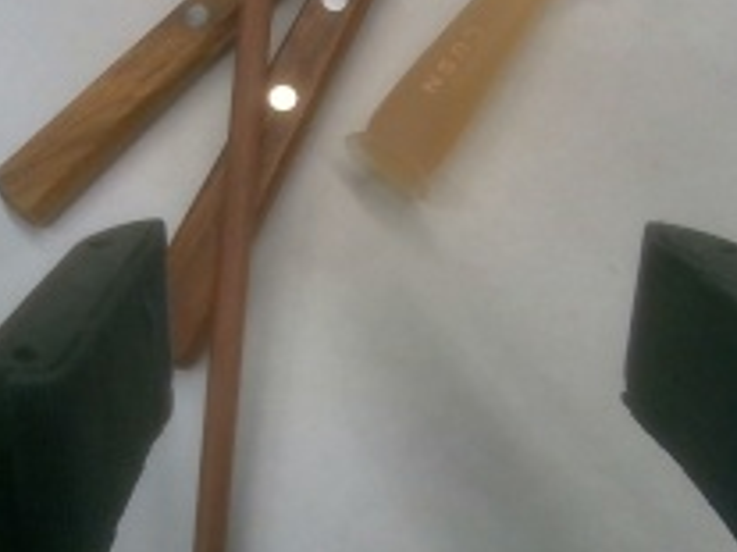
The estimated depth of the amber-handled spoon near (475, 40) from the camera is 16.4cm.
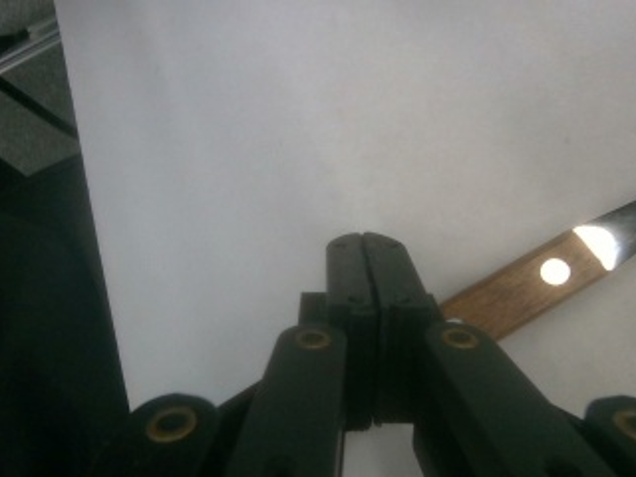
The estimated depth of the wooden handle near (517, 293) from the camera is 10.2cm.
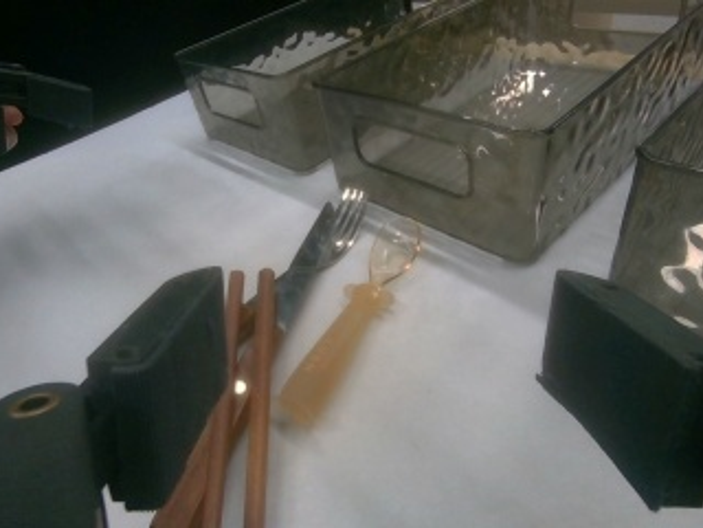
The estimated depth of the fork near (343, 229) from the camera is 29.7cm.
